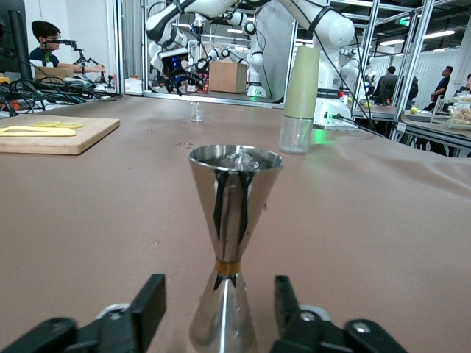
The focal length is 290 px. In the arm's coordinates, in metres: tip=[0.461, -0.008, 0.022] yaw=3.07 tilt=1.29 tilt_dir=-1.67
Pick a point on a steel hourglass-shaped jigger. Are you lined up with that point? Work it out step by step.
Steel hourglass-shaped jigger: at (235, 220)
Spot straight below the gripper: (220, 287)
Gap right in the image: about 0.005 m
Gap up in the image: about -0.017 m (measured in the arm's xy plane; from this camera angle, the point appears above the landing spot)
Image right, in the arm's axes = (cos(yaw), sin(yaw)) = (cos(3.07), sin(3.07)) = (-0.997, 0.072)
Image up, in the arm's axes = (-sin(yaw), cos(yaw)) = (-0.072, -0.997)
Move = gap right * image right + gap up * image up = 0.005 * (-0.997, 0.072) + (-0.017) * (-0.072, -0.997) = (-0.004, 0.017) m
New position = tip + move = (0.461, -0.008) + (-0.004, 0.017) = (0.457, 0.009) m
Length of the move = sqrt((-0.004)^2 + 0.017^2) = 0.017 m
Lined up (within 0.02 m)? 0.017 < 0.02, so yes
